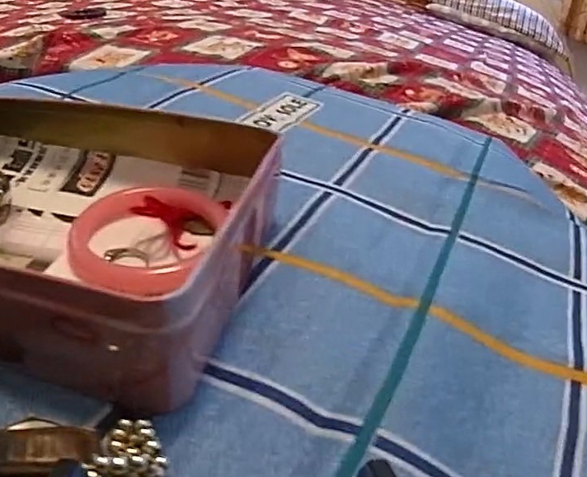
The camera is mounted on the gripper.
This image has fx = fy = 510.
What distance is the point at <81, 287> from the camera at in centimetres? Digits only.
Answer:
13.6
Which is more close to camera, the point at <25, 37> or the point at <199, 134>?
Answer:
point at <199, 134>
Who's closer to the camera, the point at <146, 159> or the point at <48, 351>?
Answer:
point at <48, 351>
